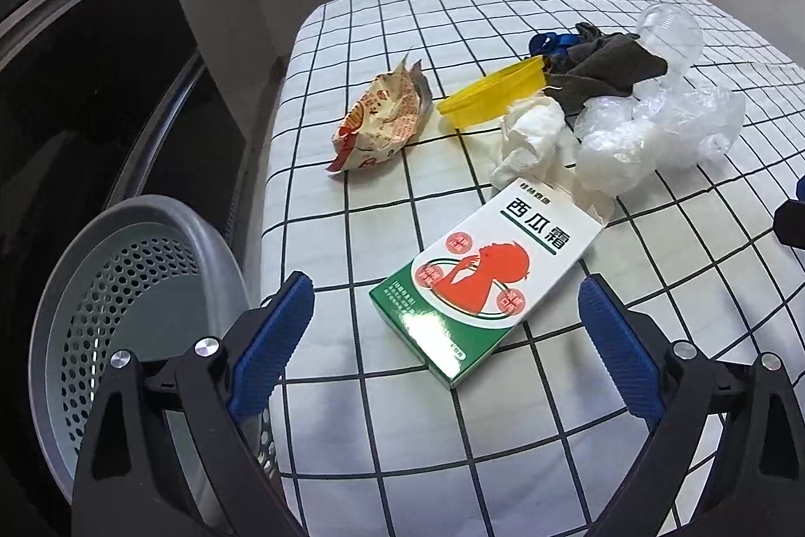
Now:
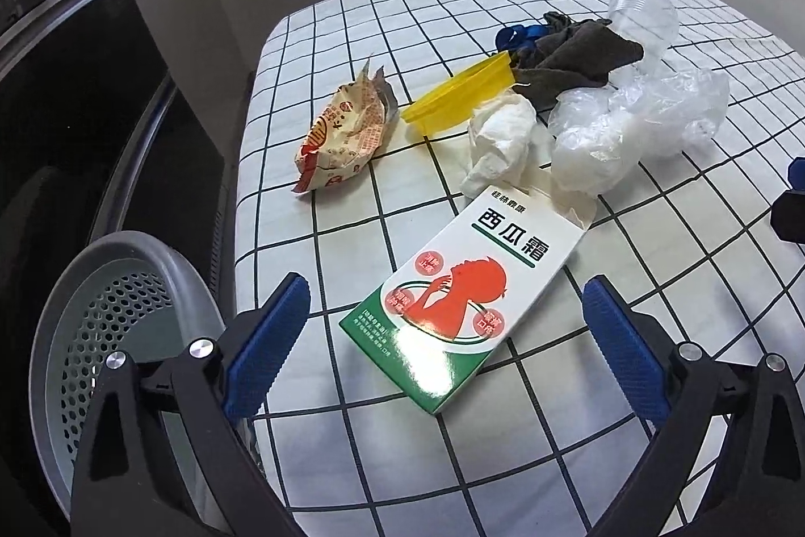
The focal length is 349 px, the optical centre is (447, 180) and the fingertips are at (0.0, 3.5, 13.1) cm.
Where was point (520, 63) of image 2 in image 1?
[551, 69]
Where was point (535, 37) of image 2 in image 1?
[566, 45]
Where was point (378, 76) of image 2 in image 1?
[415, 69]
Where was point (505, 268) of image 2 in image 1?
[528, 253]
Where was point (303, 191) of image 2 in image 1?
[337, 171]
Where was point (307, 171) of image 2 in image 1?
[344, 151]
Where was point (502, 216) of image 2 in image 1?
[529, 206]
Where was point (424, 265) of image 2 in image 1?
[454, 244]
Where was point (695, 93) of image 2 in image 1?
[712, 109]
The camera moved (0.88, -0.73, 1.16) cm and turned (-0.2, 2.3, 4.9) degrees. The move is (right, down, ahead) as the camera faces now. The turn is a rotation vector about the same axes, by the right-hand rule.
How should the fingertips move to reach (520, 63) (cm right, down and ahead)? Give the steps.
In image 1: (551, 69)
Lens distortion: small
With the camera's turn undone = (551, 69) rotated by (0.2, -2.3, -4.9) degrees = (526, 61)
Parallax in x = 526 − 520 = 6 px, too small to triangulate
Estimated depth ≈ 22.1 cm
Right of the camera ≈ 4.9 cm
Down from the camera ≈ -7.8 cm
Offset = (right, down, depth) − fingertips = (4.9, -7.8, 22.1) − (0.0, 3.5, 13.1) = (4.9, -11.3, 9.0) cm
Would the fingertips close on that exact spot? no
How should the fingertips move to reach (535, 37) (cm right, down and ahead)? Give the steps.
In image 1: (566, 45)
Lens distortion: too large to triangulate
Estimated depth ≈ 23.9 cm
Right of the camera ≈ 6.5 cm
Down from the camera ≈ -10.7 cm
Offset = (right, down, depth) − fingertips = (6.5, -10.7, 23.9) − (0.0, 3.5, 13.1) = (6.5, -14.2, 10.8) cm
Would the fingertips close on that exact spot? no
